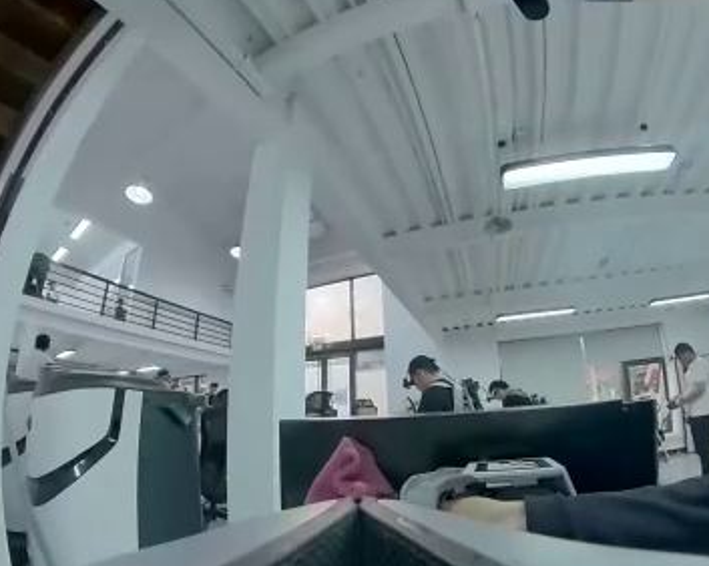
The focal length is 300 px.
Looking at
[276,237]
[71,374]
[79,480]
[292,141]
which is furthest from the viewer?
[292,141]

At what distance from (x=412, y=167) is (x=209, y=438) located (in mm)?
2543

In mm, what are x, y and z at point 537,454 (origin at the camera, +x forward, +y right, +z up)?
(218, 167, -146)

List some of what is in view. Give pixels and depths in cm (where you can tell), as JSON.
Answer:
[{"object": "fridge", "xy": [489, 442], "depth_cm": 23.6}, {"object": "cloth", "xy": [348, 472]}]

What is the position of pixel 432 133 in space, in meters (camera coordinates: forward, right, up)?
(1.962, 0.510, 1.006)

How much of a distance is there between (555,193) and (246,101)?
242.7 centimetres

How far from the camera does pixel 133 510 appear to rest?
766 mm

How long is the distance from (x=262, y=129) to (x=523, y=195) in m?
2.099

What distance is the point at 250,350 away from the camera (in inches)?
45.70

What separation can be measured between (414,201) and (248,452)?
2.297 meters

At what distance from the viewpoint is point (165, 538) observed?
2.676 ft

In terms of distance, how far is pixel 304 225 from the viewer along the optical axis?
1523mm

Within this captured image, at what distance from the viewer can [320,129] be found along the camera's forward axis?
1.936 m

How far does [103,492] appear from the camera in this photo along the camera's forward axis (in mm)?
709

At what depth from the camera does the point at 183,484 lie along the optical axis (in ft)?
3.270

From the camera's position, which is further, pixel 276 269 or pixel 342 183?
pixel 342 183

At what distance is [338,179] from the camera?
214.0 cm
